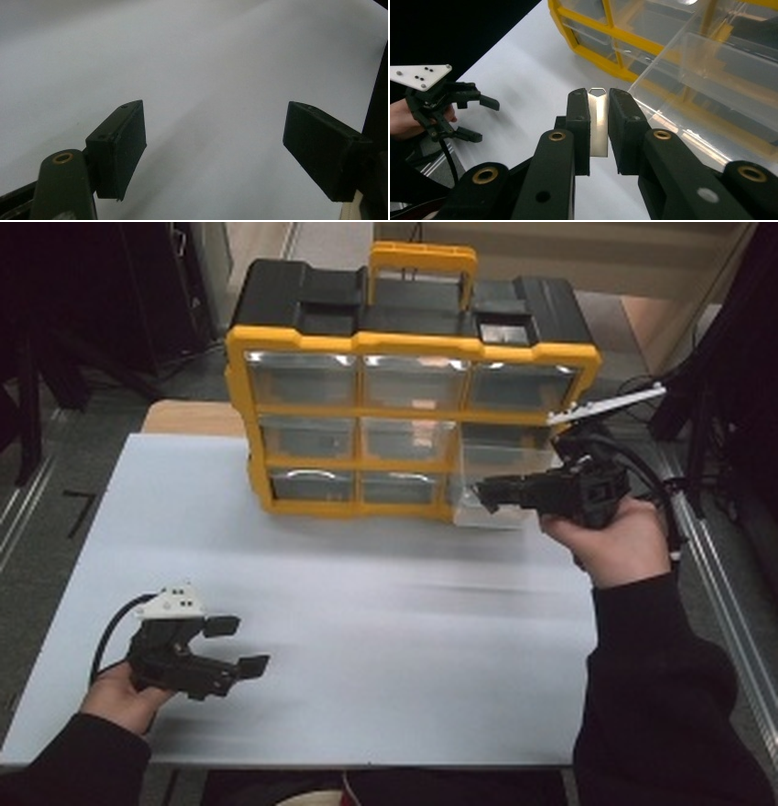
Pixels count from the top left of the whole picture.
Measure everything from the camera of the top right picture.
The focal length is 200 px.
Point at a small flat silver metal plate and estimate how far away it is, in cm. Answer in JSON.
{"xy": [599, 124], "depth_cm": 9.7}
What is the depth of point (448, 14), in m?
0.854
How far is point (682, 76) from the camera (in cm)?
20.4
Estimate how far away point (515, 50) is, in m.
0.533
